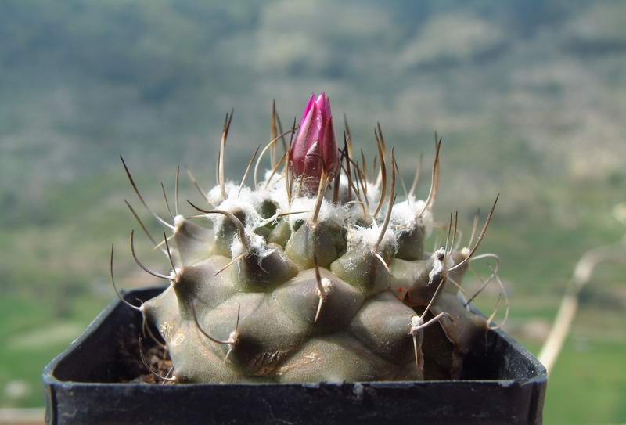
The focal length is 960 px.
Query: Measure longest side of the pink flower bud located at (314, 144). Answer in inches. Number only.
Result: 0.5
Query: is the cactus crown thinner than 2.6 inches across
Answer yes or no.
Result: yes
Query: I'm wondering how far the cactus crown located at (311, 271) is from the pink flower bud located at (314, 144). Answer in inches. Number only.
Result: 0.8
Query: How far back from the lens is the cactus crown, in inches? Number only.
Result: 4.7
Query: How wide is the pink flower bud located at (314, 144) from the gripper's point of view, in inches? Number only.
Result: 0.2
